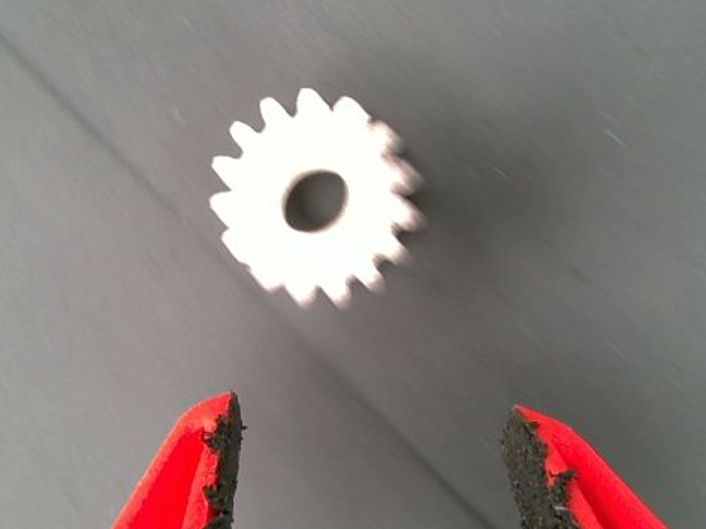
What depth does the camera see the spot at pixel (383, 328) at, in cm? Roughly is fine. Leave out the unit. 14
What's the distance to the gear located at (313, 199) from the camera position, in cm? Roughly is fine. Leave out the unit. 13
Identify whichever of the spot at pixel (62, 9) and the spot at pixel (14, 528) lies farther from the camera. spot at pixel (14, 528)
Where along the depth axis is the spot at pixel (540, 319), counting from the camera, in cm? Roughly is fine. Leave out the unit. 14
